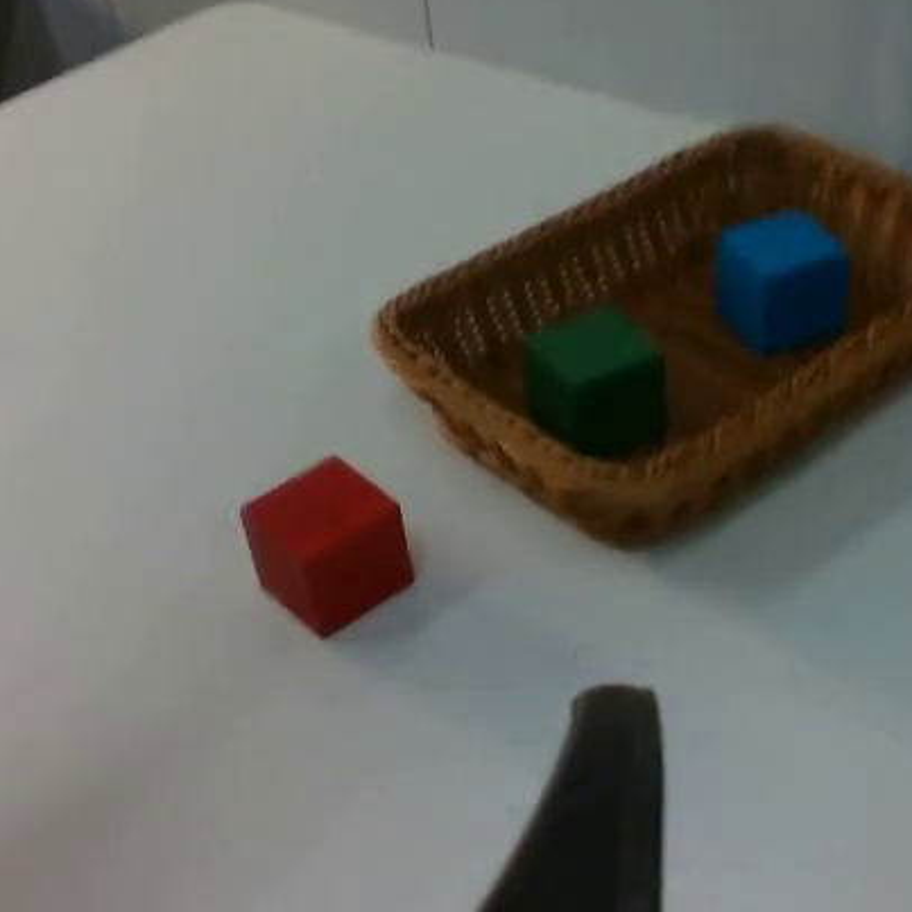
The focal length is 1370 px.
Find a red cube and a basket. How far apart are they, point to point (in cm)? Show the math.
Red cube: at (324, 541), depth ~ 56.0 cm
Basket: at (460, 342), depth ~ 68.8 cm
Offset in the image plane ~ 9.8 cm
Depth offset = 68.8 - 56.0 = 12.8 cm
Straight-line distance = sqrt(offset in the image plane**2 + depth offset**2) = sqrt(9.8**2 + 12.8**2) = 16.1 cm
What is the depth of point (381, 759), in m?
0.53
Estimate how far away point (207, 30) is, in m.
1.10
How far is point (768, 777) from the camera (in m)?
0.51
